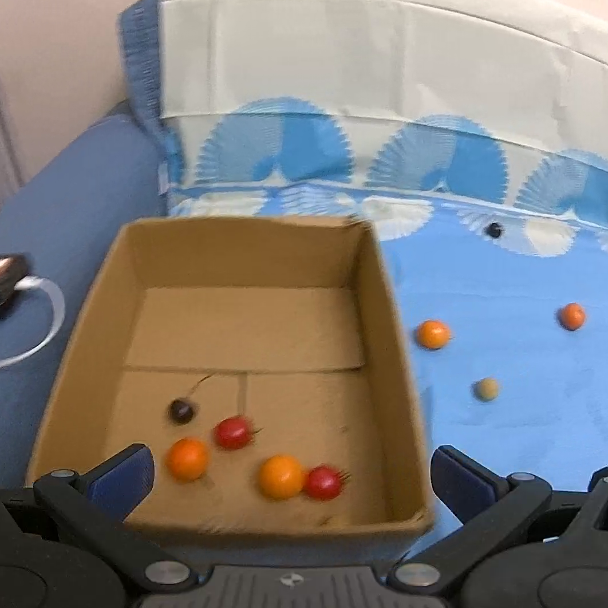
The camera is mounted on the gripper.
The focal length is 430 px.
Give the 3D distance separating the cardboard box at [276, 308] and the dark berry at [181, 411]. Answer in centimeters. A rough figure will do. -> roughly 18 cm
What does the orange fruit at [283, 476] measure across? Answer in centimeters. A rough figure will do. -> roughly 4 cm
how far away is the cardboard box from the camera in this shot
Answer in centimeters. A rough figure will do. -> roughly 51 cm
